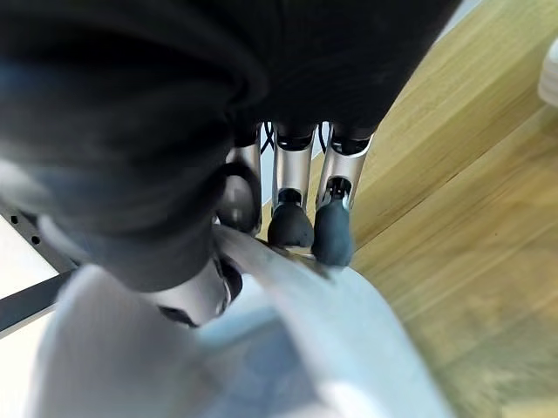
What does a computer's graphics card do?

It processes and produces the images shown on the screen.

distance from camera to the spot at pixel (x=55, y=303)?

24.8 centimeters

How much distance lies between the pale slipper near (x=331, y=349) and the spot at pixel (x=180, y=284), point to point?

6.5 centimeters

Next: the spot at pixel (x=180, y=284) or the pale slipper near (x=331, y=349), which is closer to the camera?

the spot at pixel (x=180, y=284)

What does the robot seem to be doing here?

gripping a pale, curved item

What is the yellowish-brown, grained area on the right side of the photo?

a wooden surface

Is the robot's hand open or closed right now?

It looks partly closed, with its fingers curled around the edge of something.

